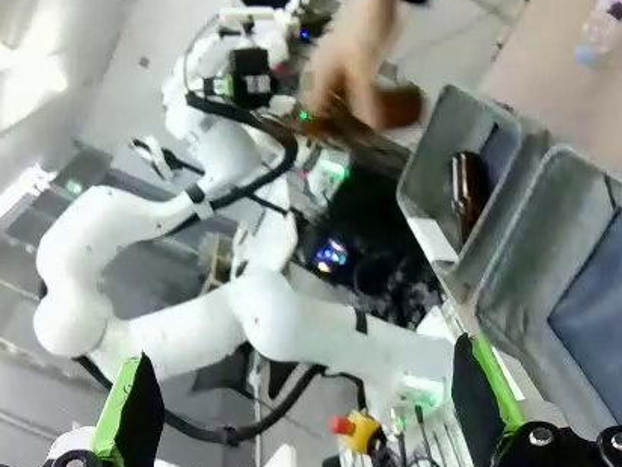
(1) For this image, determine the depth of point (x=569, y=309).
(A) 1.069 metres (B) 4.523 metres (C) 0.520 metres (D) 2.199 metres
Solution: (C) 0.520 metres
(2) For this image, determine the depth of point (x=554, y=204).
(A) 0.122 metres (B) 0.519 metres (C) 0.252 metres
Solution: (B) 0.519 metres
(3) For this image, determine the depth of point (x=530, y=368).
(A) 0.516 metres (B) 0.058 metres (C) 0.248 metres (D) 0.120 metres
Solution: (A) 0.516 metres
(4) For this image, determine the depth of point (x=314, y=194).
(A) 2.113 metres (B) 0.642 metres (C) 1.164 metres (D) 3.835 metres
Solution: (A) 2.113 metres
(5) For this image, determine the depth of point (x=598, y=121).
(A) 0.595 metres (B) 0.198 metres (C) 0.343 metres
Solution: (A) 0.595 metres
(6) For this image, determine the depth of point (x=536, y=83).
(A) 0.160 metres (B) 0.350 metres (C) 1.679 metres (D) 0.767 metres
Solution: (D) 0.767 metres
